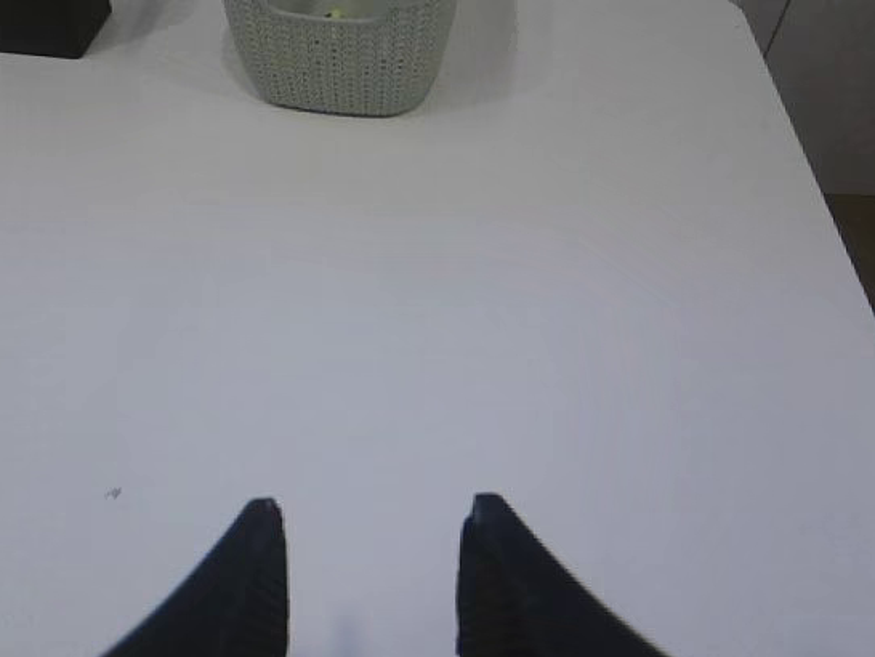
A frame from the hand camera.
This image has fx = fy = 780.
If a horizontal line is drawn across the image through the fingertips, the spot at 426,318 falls above it.
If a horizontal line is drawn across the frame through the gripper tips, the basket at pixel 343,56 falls above it.
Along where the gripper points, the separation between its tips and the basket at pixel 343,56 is 43.4 cm.
